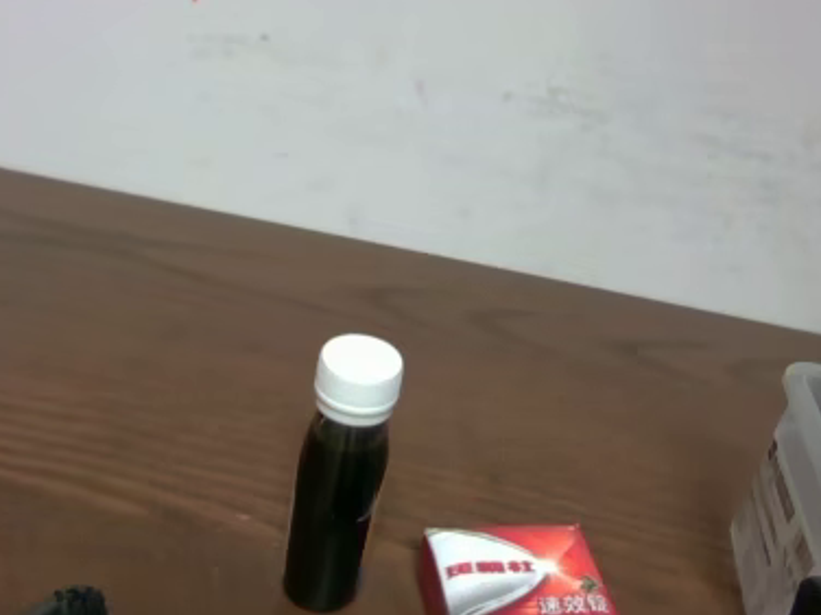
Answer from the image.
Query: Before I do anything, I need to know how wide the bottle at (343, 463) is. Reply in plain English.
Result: Something like 2.9 centimetres.
